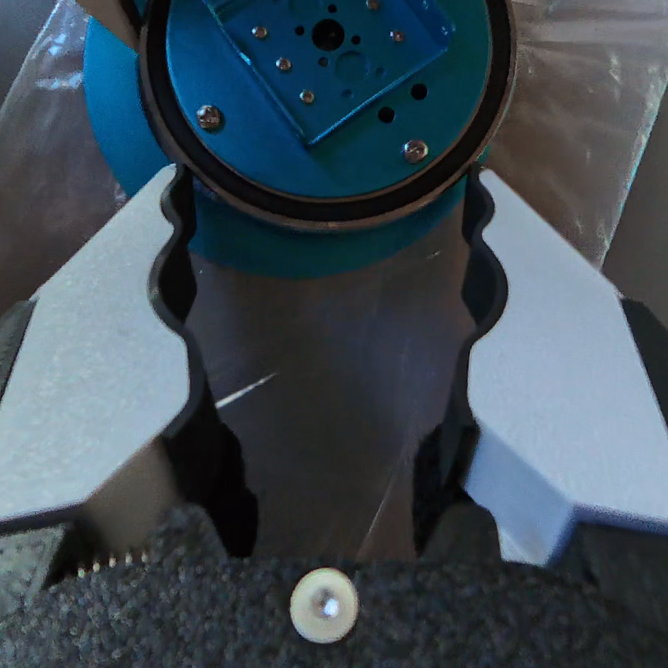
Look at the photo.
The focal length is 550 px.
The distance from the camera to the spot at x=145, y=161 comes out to 14.8 cm.
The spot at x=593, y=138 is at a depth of 15.8 cm.
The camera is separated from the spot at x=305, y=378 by 15.8 cm.
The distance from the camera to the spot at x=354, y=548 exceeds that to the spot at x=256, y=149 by 3.6 cm.
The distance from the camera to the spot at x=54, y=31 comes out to 14.4 cm.
